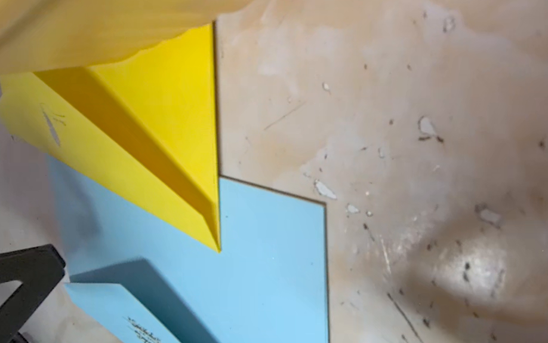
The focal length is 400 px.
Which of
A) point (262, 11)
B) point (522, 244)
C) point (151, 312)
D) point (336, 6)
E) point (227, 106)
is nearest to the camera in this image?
point (522, 244)

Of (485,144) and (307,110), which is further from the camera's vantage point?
(307,110)

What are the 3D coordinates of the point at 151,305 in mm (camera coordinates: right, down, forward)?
(-58, 63, 228)

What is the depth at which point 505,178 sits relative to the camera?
0.261ft

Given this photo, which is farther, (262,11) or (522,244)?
(262,11)

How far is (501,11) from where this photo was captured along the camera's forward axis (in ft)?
0.241

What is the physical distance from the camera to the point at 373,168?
0.106 meters

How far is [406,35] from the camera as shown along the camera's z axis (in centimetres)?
9.1

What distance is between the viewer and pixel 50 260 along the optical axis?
228mm

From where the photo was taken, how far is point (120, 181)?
0.209 metres

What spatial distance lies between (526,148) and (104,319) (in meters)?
0.265

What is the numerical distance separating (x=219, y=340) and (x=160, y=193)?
64 mm

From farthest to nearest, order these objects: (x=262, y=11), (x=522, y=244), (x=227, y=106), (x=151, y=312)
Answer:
(x=151, y=312)
(x=227, y=106)
(x=262, y=11)
(x=522, y=244)

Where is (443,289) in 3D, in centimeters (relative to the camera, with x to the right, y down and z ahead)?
(4.4, 2.9, 9.7)

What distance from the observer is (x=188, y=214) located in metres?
0.171

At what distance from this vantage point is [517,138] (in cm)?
7.6

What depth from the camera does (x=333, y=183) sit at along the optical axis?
0.388 ft

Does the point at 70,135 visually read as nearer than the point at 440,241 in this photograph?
No

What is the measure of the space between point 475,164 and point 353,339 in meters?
0.069

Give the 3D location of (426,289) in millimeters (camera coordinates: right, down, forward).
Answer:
(41, 29, 101)

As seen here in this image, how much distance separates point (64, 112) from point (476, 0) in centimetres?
19.0

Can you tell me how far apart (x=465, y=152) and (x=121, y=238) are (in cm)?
19.5

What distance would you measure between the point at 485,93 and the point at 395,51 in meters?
0.025
